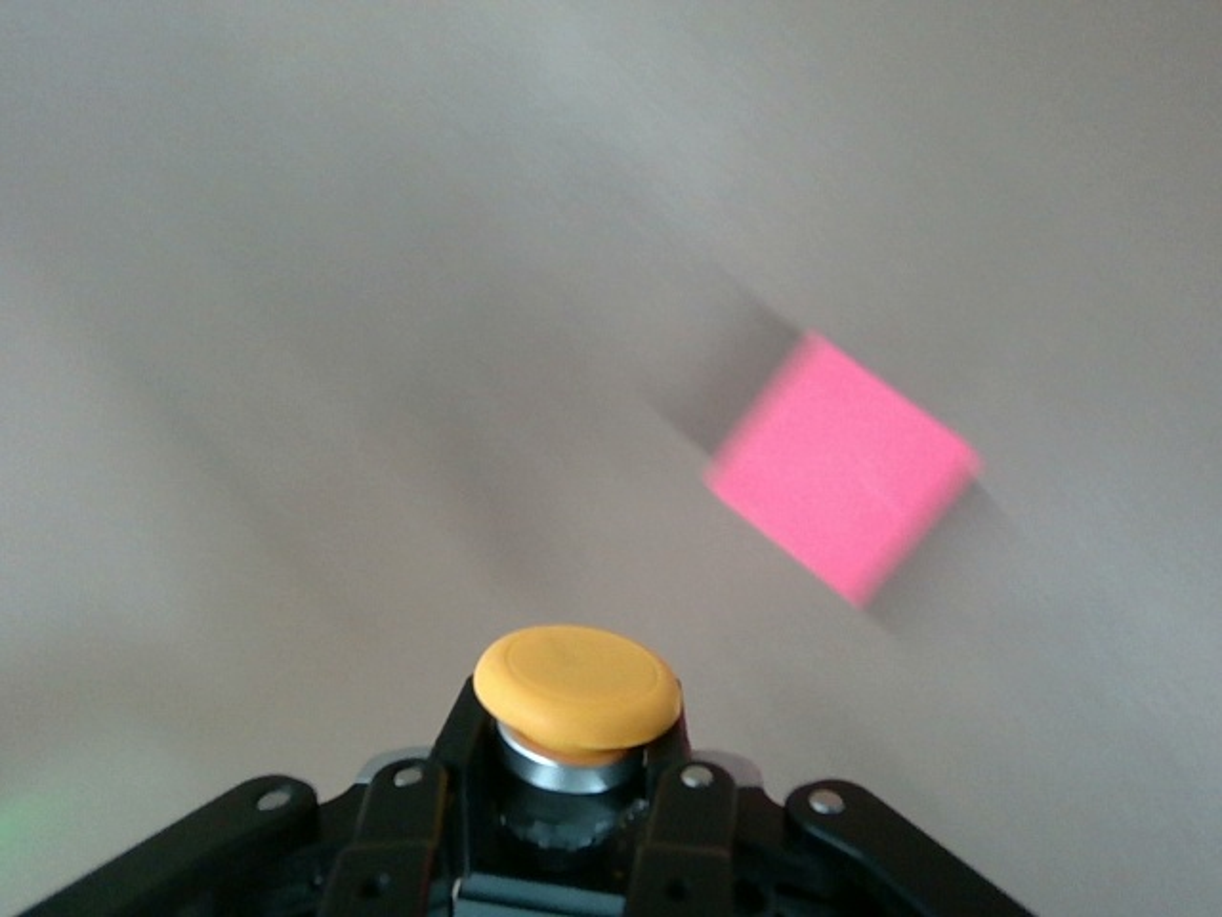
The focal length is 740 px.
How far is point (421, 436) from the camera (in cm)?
32.9
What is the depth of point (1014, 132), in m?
0.254
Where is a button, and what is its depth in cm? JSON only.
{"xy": [583, 696], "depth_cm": 12.9}
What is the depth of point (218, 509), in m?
0.363
